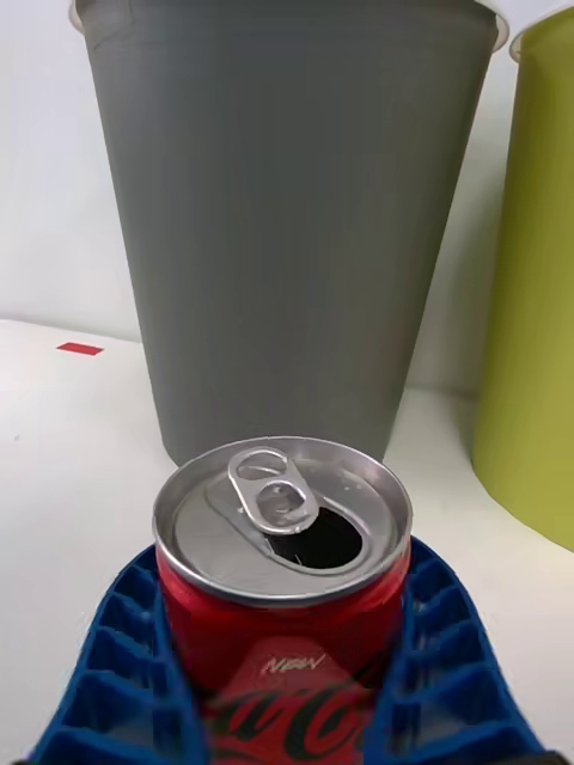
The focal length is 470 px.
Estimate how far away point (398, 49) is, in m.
0.162
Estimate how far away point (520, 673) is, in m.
0.174
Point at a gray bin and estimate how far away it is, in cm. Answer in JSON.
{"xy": [287, 215], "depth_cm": 18.7}
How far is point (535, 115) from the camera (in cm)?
20.1
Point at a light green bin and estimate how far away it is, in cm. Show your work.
Pixel: (537, 299)
Edge pixels: (522, 31), (522, 521)
Apparent size = 521 - 31 = 490 px
Physical size ≈ 24.0 cm
Distance from the camera = focal length · physical size / apparent size = 470 · 24.0 / 490 = 23.0 cm
